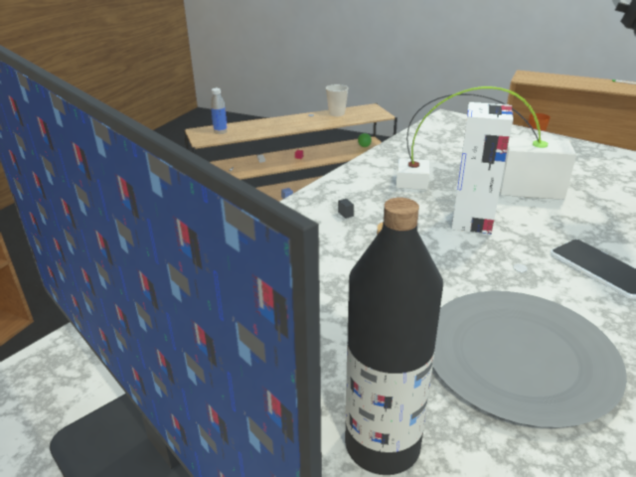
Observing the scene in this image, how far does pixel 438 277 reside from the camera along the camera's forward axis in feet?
1.636

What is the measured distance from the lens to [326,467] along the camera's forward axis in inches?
24.01

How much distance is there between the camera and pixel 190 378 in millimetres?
392

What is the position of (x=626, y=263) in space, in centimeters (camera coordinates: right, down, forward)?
(51.5, 4.2, 91.9)

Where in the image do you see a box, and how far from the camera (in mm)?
(482, 166), 954 mm

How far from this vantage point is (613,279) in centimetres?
88.2

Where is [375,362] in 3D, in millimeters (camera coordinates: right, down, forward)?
(54, 116, 517)

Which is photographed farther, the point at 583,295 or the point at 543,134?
the point at 543,134

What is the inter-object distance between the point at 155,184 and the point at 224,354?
106 mm

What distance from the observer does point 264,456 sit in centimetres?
33.6

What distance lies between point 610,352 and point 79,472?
673 millimetres

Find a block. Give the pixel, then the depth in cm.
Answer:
(346,208), 105.9 cm

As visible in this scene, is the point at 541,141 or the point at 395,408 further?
the point at 541,141

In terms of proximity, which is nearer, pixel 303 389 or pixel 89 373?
pixel 303 389

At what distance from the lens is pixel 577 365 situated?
73.1cm

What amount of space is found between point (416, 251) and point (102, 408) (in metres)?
0.443

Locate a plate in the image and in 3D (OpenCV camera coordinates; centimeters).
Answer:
(528, 359), at (28.3, 16.2, 74.1)

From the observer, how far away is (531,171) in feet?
3.631

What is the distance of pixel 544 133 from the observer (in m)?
1.433

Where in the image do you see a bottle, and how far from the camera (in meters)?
(391, 343), 0.498 meters

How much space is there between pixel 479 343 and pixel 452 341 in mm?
39
